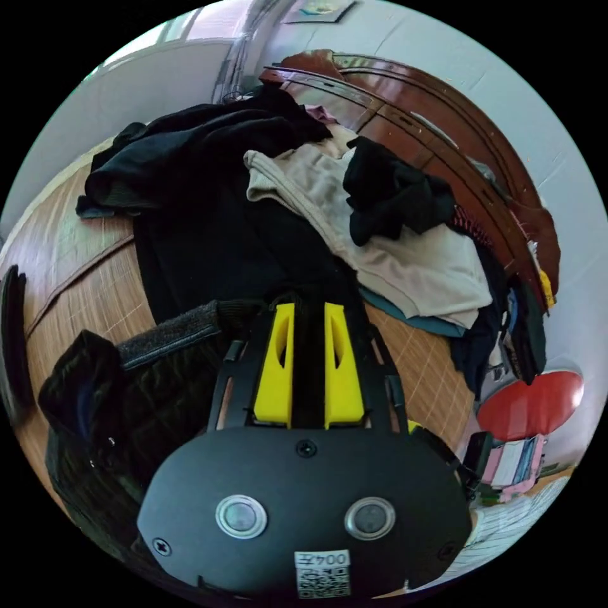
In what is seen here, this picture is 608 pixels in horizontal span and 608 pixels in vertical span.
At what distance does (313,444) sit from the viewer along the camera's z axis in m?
0.047

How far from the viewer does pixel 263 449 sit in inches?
1.75

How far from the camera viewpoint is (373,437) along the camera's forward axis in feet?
0.156

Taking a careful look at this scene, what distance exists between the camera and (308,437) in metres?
0.048

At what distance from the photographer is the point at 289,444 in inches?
1.82

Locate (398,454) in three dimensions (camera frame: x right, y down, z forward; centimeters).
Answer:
(3.0, 4.7, 4.2)

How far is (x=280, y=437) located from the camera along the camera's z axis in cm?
4.8

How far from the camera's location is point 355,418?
61 millimetres

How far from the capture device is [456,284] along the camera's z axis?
30.6 centimetres

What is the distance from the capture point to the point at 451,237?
0.293 metres
